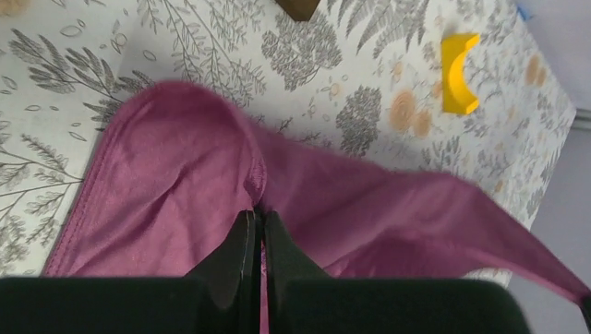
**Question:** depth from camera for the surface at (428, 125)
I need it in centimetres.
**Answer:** 41.2 cm

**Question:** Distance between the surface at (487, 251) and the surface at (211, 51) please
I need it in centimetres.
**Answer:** 29.6 cm

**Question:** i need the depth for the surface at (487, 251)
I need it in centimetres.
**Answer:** 36.6 cm

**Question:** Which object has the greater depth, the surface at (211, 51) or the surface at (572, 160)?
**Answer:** the surface at (572, 160)

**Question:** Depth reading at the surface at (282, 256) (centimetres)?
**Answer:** 9.6 cm

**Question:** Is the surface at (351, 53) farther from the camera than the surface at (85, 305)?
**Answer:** yes

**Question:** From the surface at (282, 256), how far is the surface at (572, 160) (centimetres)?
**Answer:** 84.8 cm

